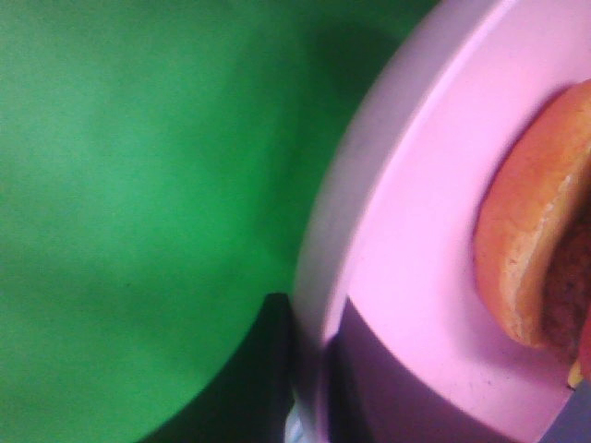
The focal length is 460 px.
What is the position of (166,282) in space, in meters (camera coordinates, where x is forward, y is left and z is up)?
(0.206, 0.057, -0.035)

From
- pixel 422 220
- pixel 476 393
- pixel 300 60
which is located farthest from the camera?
pixel 300 60

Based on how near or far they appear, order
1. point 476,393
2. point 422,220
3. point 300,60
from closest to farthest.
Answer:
point 422,220, point 476,393, point 300,60

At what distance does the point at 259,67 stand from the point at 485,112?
3.85 inches

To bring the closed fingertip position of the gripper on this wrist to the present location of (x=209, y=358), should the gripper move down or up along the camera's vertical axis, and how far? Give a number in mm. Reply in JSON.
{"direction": "down", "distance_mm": 48}

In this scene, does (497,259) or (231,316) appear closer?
(497,259)

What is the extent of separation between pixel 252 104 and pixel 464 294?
4.46 inches

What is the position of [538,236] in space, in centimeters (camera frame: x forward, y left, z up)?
(14.1, -7.3, -1.0)

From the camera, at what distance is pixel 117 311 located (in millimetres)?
197

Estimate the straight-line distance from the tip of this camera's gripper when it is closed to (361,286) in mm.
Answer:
20

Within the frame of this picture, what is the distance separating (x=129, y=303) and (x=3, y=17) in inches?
4.58

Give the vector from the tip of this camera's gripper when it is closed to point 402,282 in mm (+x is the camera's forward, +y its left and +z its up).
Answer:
(18, -32, 8)

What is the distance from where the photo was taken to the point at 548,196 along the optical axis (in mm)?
139

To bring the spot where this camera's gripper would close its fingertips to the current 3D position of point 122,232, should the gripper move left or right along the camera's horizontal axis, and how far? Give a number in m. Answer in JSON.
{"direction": "left", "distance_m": 0.069}

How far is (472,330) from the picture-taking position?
165 millimetres

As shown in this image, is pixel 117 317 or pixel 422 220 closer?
pixel 422 220

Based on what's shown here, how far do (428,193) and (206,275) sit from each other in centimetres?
12.1

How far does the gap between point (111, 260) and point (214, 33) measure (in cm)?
9.8

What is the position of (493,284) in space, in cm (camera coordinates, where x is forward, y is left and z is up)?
(15.2, -6.5, -2.6)

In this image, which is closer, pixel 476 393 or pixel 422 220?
pixel 422 220

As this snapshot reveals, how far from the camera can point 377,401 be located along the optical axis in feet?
0.235

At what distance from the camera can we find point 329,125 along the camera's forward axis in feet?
0.754

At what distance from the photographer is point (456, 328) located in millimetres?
161

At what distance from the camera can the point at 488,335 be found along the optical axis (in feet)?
0.557

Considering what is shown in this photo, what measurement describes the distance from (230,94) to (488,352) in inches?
5.54

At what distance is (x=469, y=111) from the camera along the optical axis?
0.128 metres

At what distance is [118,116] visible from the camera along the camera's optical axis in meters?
0.168
